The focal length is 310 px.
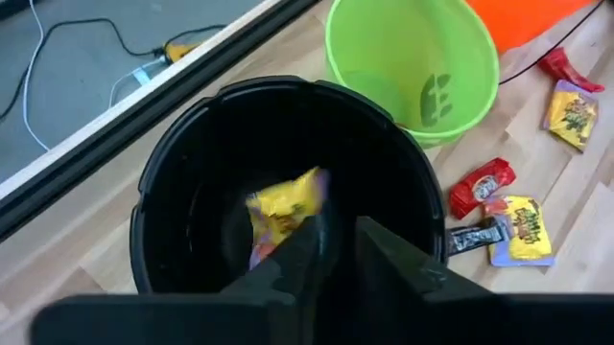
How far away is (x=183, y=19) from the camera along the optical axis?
1271 millimetres

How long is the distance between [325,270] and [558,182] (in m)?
0.316

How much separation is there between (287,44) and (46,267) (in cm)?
31.4

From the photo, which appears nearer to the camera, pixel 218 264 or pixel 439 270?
pixel 439 270

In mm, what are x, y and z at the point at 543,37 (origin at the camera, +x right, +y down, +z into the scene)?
(329, -194, 433)

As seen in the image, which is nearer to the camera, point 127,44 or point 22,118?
point 22,118

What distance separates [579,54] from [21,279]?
0.697 m

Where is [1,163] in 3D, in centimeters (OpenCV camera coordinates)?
(-102.0, -4.0, 101.8)

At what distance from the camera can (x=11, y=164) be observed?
40.25 inches

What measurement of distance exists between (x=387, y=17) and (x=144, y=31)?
1267mm

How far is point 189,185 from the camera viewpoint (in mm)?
225

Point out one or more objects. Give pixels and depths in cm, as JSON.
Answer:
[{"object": "yellow packet", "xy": [285, 208], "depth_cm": 26.2}]

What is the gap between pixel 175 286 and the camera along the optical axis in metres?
0.187

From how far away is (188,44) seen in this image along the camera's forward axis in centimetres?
124.4

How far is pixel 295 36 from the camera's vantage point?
14.04 inches

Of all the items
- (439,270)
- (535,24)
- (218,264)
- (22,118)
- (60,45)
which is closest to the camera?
(439,270)

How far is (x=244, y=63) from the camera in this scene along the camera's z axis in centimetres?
33.7

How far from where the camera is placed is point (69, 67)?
44.88 inches
